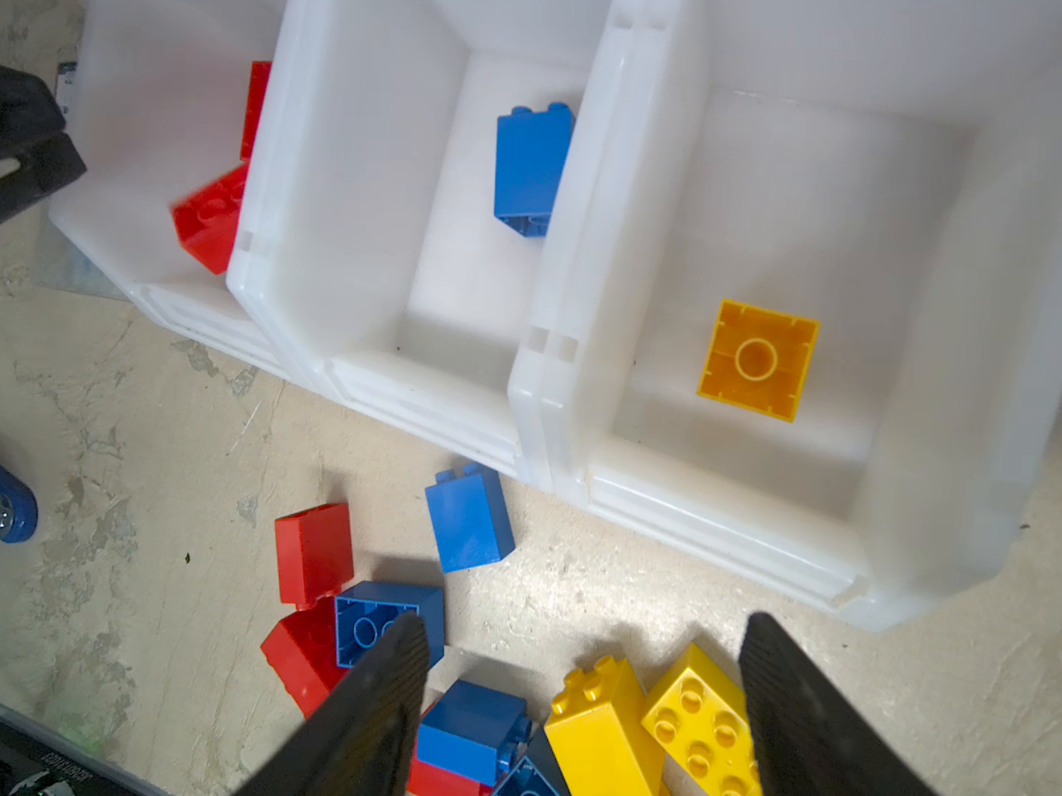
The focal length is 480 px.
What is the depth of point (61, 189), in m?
0.184
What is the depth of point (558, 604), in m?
0.223
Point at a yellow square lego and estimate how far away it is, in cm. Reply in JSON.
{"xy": [759, 356], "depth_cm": 15.8}
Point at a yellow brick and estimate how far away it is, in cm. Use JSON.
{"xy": [609, 754], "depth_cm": 18.3}
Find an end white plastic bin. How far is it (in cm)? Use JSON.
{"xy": [185, 18], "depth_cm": 22.4}
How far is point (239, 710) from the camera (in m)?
0.280
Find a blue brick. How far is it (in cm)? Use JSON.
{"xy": [467, 507], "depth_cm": 22.0}
